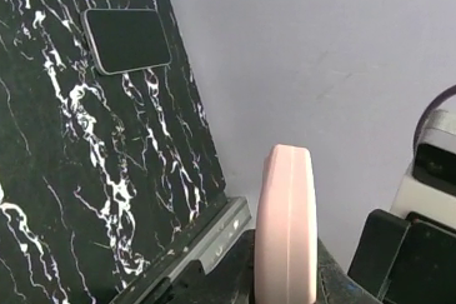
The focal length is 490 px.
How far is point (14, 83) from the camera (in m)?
0.426
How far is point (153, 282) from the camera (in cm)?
57.7
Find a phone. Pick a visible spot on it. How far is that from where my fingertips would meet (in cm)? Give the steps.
Where the fingertips would meet: at (283, 245), depth ≈ 14.9 cm
Phone: at (128, 40), depth ≈ 58.4 cm
Ahead = object depth - fingertip depth = 58.4 - 14.9 = 43.5 cm
Right of the fingertips ≈ -19.2 cm
Down from the fingertips ≈ -19.2 cm
Straight-line distance = √(ahead² + right² + down²) = √(43.5² + (-19.2)² + (-19.2)²) = 51.3 cm
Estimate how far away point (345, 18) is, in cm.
66.1
